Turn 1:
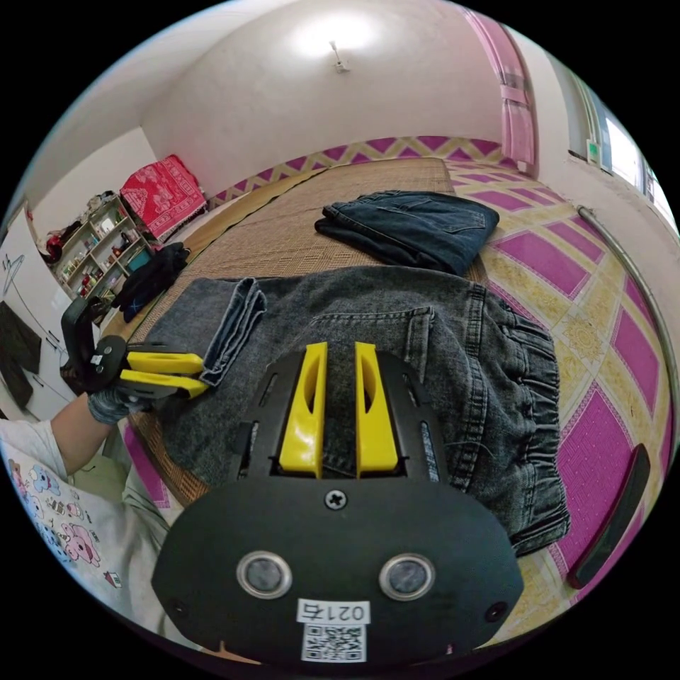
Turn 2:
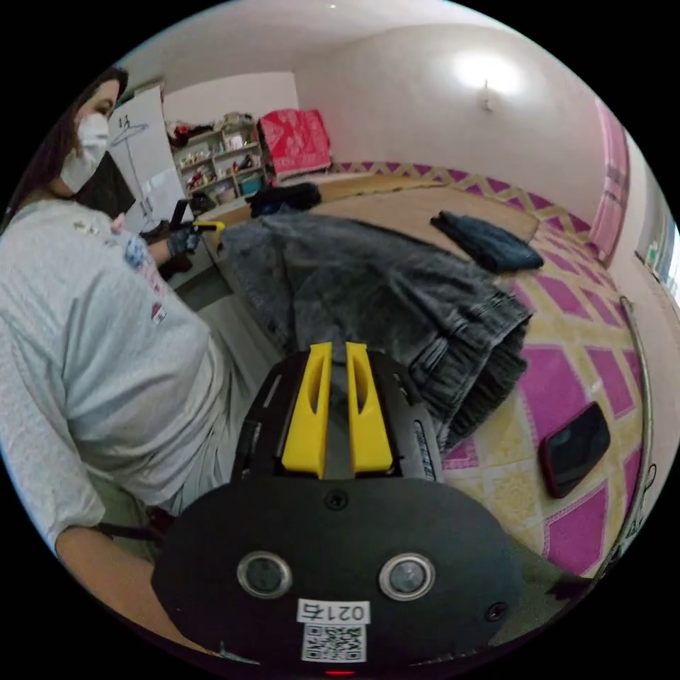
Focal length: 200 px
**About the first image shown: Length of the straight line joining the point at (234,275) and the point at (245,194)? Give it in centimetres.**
227.1 centimeters.

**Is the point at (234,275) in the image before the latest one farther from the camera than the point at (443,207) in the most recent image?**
No.

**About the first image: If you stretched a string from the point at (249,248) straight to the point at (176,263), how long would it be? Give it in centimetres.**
38.1 centimeters.

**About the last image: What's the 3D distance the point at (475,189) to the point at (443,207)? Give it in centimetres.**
112.1 centimeters.

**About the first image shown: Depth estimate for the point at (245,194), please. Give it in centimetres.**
181.9 centimeters.

